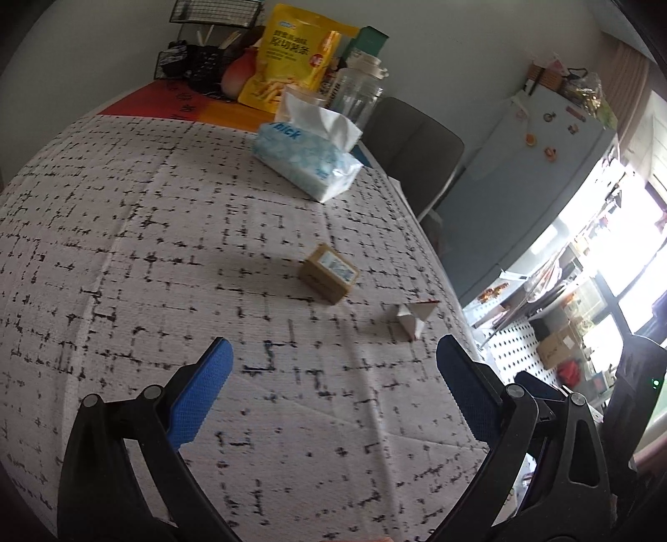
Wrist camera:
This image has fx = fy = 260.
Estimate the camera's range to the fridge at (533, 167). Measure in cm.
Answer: 78.7 centimetres.
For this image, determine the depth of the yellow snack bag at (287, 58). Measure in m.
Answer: 0.440 metres.
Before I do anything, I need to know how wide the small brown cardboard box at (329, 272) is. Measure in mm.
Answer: 47 millimetres.
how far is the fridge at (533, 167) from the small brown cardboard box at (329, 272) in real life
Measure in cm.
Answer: 112.1 centimetres.
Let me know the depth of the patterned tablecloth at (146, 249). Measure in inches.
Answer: 7.1 inches.
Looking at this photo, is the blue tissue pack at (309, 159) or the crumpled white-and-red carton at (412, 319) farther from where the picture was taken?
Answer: The blue tissue pack.
